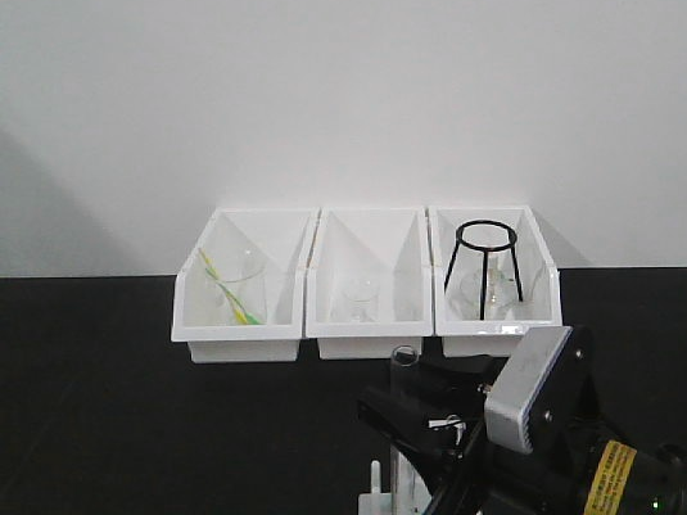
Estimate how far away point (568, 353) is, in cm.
33.1
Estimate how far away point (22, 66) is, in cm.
84.8
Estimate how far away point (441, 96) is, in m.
0.880
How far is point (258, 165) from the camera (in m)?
0.915
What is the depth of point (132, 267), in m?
0.987
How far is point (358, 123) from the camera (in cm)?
89.8
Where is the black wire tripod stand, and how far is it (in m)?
(487, 236), 0.958 m
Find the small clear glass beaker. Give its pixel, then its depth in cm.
(364, 294), 91.7 cm
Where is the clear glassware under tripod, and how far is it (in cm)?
(462, 296), 92.0 cm
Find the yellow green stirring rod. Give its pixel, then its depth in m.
(243, 315), 0.864 m
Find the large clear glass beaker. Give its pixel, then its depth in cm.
(239, 274), 96.0 cm
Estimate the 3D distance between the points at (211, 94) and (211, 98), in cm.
0.5
